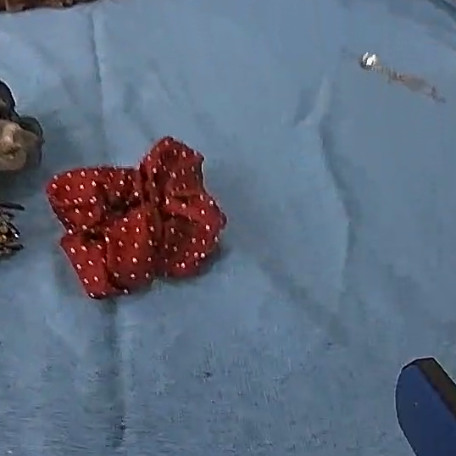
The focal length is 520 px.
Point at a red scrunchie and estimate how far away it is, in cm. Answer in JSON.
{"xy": [146, 222], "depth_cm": 25.3}
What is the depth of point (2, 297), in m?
0.256
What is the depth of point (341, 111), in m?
0.383
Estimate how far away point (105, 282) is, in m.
0.245
